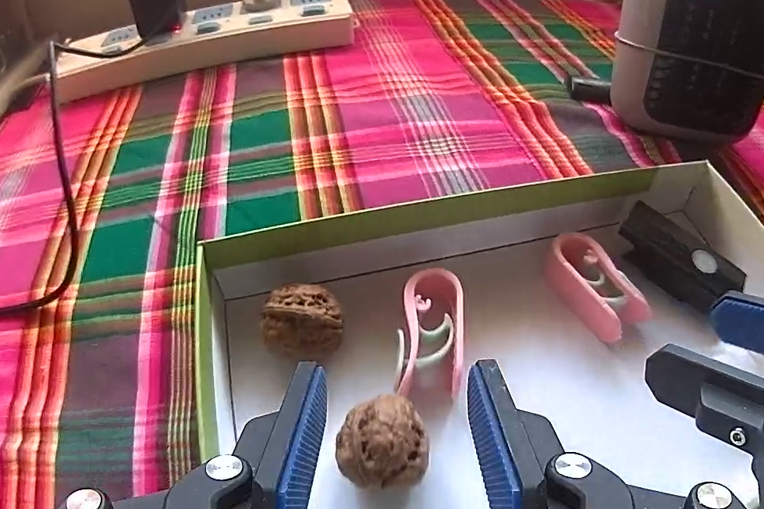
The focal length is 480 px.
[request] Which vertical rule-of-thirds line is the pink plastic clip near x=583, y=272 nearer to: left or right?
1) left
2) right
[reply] 2)
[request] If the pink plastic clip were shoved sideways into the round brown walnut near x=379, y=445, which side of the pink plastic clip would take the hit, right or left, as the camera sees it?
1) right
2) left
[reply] 2)
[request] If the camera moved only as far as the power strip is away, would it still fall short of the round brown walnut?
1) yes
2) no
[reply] 2)
